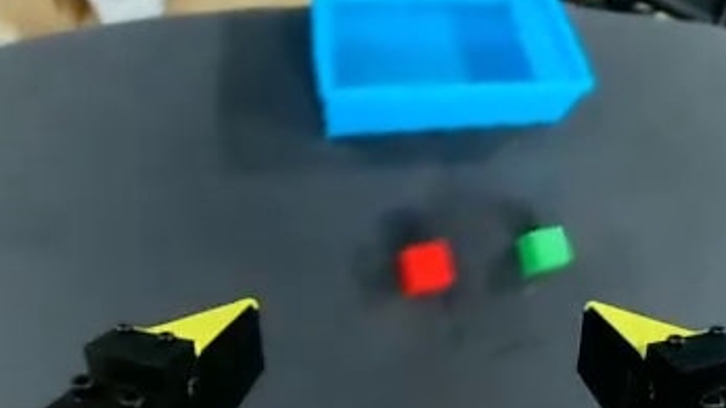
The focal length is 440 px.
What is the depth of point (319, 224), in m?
0.326
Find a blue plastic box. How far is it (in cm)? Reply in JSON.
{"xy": [436, 36], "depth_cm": 43.5}
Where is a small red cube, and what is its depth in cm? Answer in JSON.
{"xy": [427, 270], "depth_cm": 30.0}
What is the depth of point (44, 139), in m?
0.288
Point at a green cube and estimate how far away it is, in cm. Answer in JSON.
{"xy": [542, 250], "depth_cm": 32.6}
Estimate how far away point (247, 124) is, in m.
0.349
